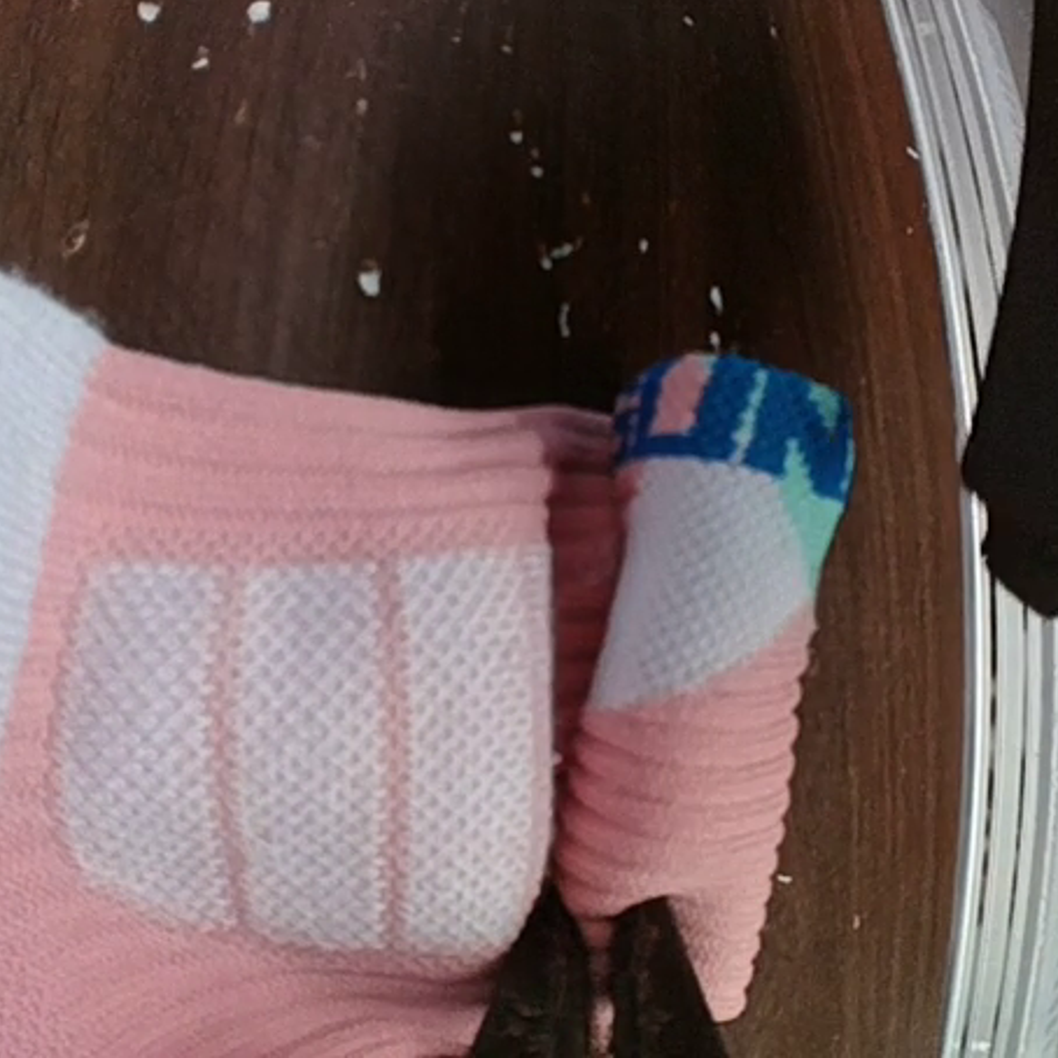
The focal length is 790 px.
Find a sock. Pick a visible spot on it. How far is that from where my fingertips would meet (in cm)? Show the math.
Where the fingertips would meet: pixel (598, 928), depth ≈ 9.3 cm
Sock: pixel (737, 450), depth ≈ 8.3 cm
Ahead = object depth − fingertip depth = 8.3 − 9.3 = -1.0 cm
Right of the fingertips ≈ 1.5 cm
Down from the fingertips ≈ -6.1 cm
Straight-line distance = √(ahead² + right² + down²) = √((-1.0)² + 1.5² + (-6.1)²) = 6.4 cm
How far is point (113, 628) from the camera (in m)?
0.060
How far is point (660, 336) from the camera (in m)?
0.122
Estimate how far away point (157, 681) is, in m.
0.061
